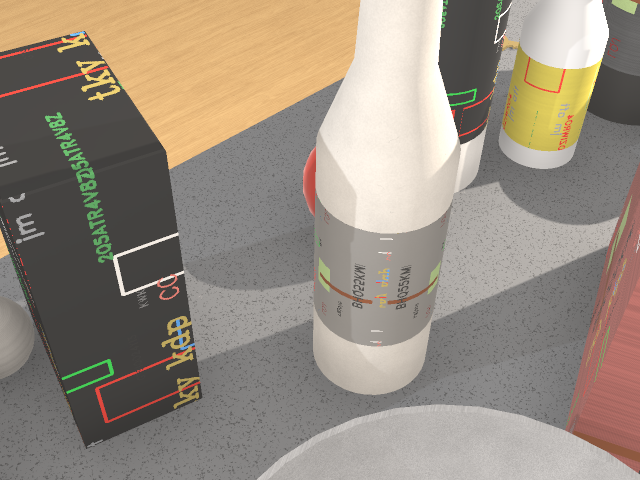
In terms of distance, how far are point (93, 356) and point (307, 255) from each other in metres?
0.166

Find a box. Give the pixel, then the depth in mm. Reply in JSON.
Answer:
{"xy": [94, 237], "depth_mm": 315}

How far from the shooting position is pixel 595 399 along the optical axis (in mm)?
343

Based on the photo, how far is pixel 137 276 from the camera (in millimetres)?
340

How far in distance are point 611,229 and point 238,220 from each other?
0.229 meters

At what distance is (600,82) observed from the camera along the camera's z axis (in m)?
0.576

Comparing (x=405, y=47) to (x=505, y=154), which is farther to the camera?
(x=505, y=154)

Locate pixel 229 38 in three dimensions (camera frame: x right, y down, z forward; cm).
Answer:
(-22.8, -50.9, 210.2)

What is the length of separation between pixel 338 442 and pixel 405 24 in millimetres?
161

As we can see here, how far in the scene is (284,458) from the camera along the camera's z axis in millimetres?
316

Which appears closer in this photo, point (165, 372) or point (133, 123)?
point (133, 123)

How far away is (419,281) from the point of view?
14.52 inches

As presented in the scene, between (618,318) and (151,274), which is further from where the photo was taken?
(151,274)

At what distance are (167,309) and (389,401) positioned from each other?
127mm

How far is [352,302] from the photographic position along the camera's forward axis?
1.232 ft

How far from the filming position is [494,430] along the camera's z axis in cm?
33.5

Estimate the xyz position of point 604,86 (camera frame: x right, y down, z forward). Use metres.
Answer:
(0.196, -0.106, 0.575)

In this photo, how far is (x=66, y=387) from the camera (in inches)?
14.24
